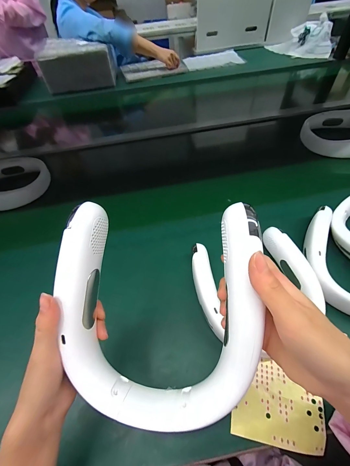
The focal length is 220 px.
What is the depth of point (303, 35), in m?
1.117
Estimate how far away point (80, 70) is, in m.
1.015
